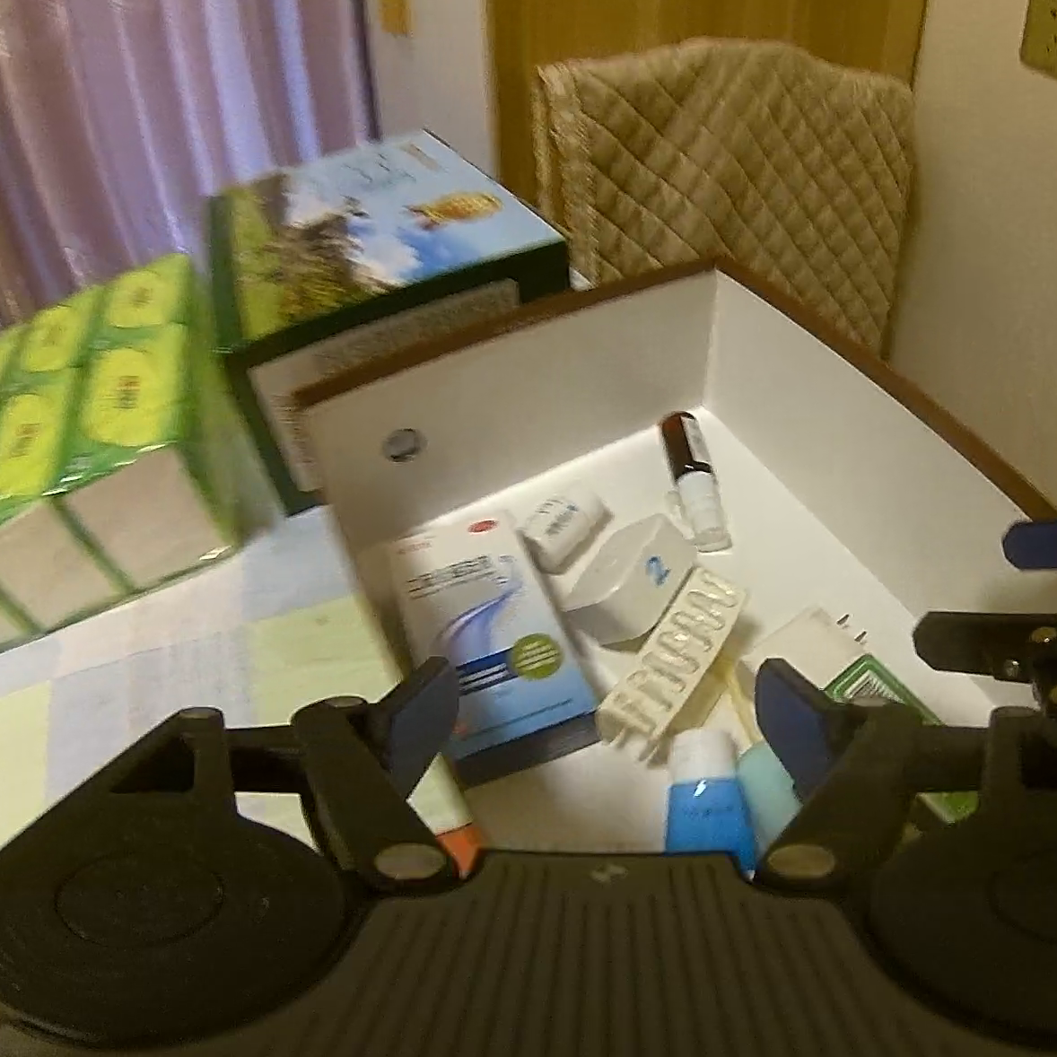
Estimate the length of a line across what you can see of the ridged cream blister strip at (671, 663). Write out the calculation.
Real size ≈ 3.0 cm
Edge pixels: (643, 645), (702, 685)
Size in pixels = sqrt((702 - 643)^2 + (685 - 645)^2) = 71 px
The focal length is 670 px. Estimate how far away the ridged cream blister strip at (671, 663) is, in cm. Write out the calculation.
Depth = focal length * real size / size in pixels = 670 * 3.0 / 71 = 28.3 cm
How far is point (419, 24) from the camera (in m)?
0.600
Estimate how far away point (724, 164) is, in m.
0.536
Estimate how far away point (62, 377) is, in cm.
32.7
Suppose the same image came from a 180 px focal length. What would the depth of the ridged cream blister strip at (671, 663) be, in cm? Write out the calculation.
Depth = focal length * real size / size in pixels = 180 * 3.0 / 71 = 7.6 cm
